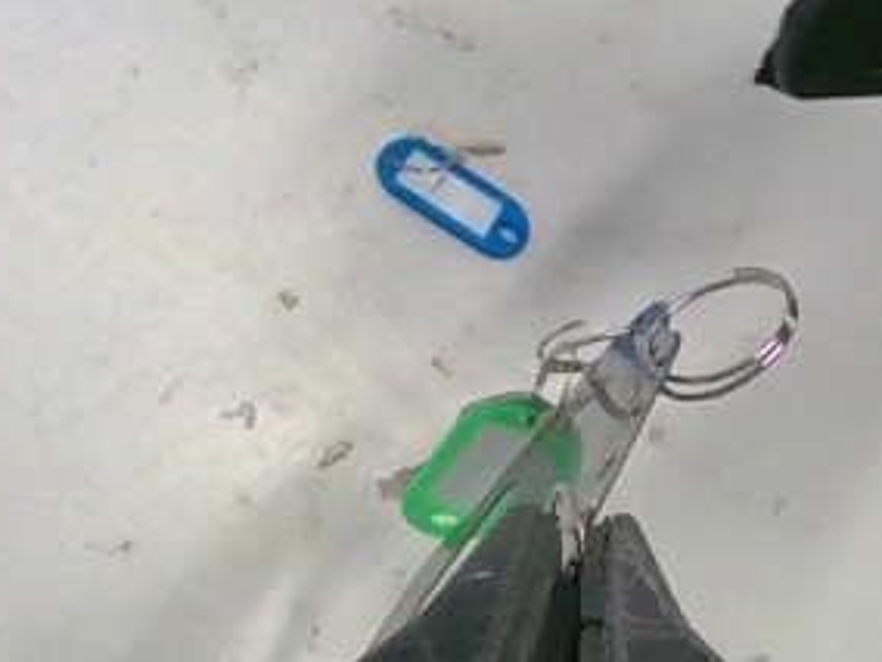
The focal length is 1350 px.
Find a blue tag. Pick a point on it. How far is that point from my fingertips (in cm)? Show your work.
Where the fingertips would meet: pixel (576, 537), depth ~ 14.9 cm
Blue tag: pixel (470, 209), depth ~ 39.1 cm
Ahead = object depth - fingertip depth = 39.1 - 14.9 = 24.2 cm
Right of the fingertips ~ -3.9 cm
Down from the fingertips ~ -6.7 cm
Straight-line distance = sqrt(ahead**2 + right**2 + down**2) = sqrt(24.2**2 + (-3.9)**2 + (-6.7)**2) = 25.4 cm
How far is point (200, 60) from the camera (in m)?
0.371
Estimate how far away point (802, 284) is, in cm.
44.8
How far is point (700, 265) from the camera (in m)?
0.429
